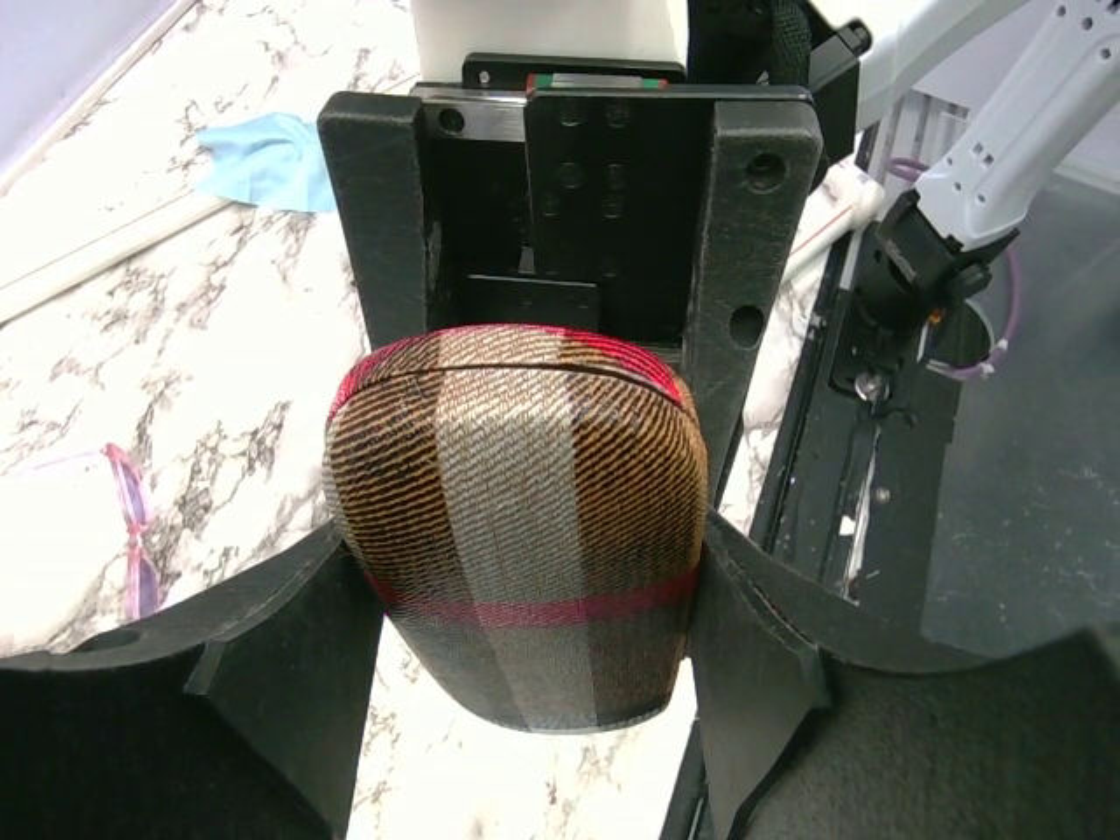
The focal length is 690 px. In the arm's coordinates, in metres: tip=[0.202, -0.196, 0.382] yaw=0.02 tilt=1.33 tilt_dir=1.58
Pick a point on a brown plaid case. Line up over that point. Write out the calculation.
Brown plaid case: pixel (515, 471)
Spot straight below the gripper: (534, 515)
Gap right in the picture: about -0.004 m
Gap up in the picture: about -0.014 m (as if seen from straight overhead; perspective puts the point's pixel above the landing spot)
Picture right, in the arm's axes = (cos(yaw), sin(yaw)) = (cos(0.02), sin(0.02)) = (1.000, 0.020)
Picture up, in the arm's axes = (-sin(yaw), cos(yaw)) = (-0.020, 1.000)
Move = gap right * picture right + gap up * picture up = -0.004 * (1.000, 0.020) + (-0.014) * (-0.020, 1.000) = (-0.004, -0.014) m
Goal = tip + move = (0.202, -0.196) + (-0.004, -0.014) = (0.198, -0.210) m
Length of the move = sqrt((-0.004)^2 + (-0.014)^2) = 0.015 m
Already lined up (within 0.02 m)? 0.015 < 0.02, so yes
